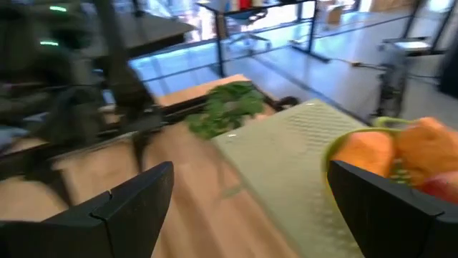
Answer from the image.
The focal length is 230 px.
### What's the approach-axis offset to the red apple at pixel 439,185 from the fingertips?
Approx. 3.6 centimetres.

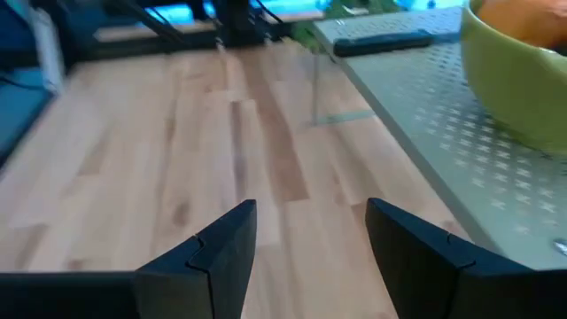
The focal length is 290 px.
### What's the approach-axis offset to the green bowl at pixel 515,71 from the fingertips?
Approx. 5.1 centimetres.

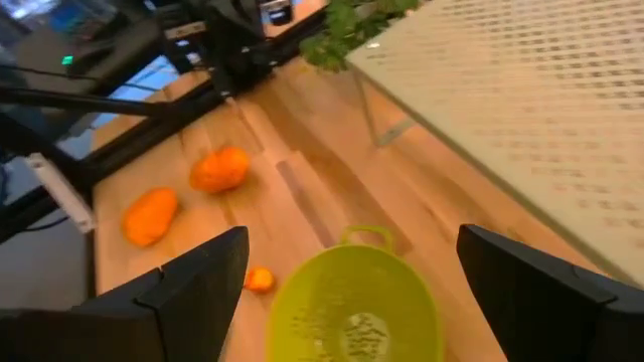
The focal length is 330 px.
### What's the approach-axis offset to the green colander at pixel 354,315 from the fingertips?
Approx. 17.2 centimetres.

